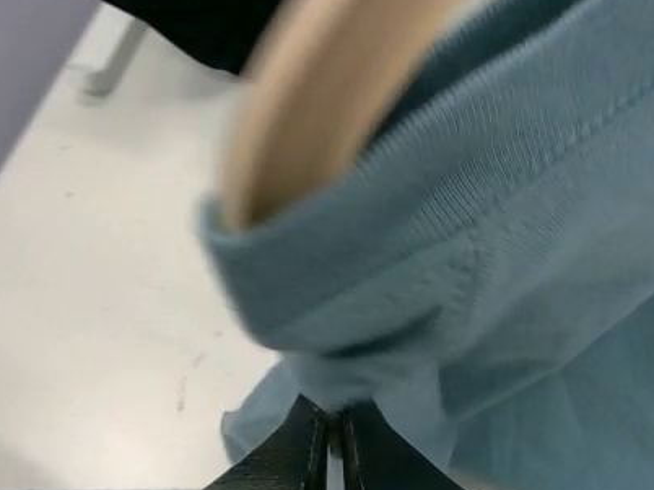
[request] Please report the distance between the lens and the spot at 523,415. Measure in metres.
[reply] 0.338
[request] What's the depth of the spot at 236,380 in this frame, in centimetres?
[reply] 43.0
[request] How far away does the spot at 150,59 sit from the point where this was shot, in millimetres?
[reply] 577
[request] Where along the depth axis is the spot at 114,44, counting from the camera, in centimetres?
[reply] 57.1
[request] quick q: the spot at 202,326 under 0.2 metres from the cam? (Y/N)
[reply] N
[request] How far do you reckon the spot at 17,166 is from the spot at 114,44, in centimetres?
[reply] 13.6
